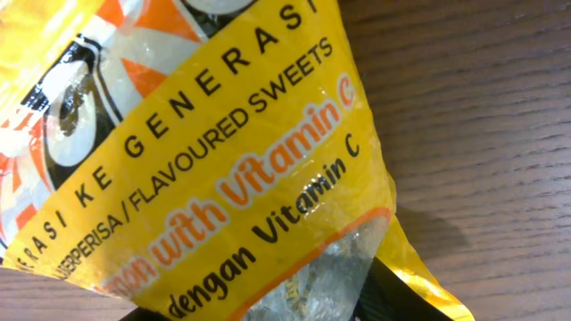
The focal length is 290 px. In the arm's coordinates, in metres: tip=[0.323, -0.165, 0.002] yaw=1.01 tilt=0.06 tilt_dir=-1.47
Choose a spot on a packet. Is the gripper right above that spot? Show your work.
Packet: at (197, 194)
Where the gripper would land: (284, 234)
Gap right in the image ≈ -0.014 m
Gap up in the image ≈ 0.043 m
Image right, in the arm's axes = (cos(yaw), sin(yaw)) = (cos(1.01), sin(1.01)) = (0.532, 0.847)
Image up, in the arm's axes = (-sin(yaw), cos(yaw)) = (-0.847, 0.532)
Move = gap right × image right + gap up × image up = -0.014 × (0.532, 0.847) + 0.043 × (-0.847, 0.532) = (-0.044, 0.011) m
Target = tip + move = (0.323, -0.165) + (-0.044, 0.011) = (0.279, -0.154) m
Length of the move = √((-0.044)² + 0.011²) = 0.045 m
Lined up (within 0.02 m)? 0.045 ≥ 0.02, so no
